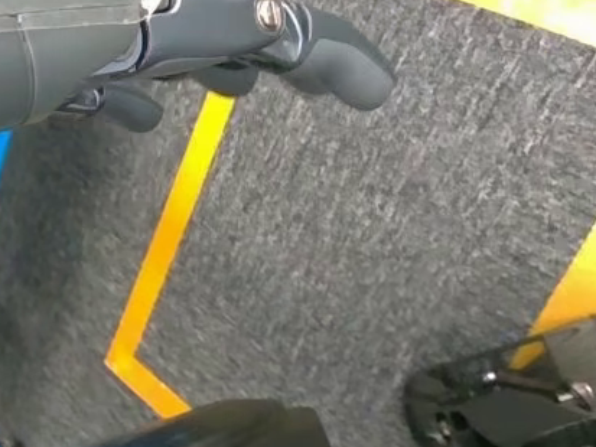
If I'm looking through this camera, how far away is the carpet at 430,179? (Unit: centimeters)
Approximately 68.6 centimeters.
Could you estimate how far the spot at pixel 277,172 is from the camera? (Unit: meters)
I'd say 0.783 meters.
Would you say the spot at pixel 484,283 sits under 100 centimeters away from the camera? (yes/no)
yes
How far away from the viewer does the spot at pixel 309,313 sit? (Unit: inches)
Depth: 29.8 inches.
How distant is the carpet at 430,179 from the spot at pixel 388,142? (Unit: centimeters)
Best guess: 6.5 centimeters.
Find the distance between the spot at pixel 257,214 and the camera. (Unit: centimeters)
Approximately 79.7 centimeters.
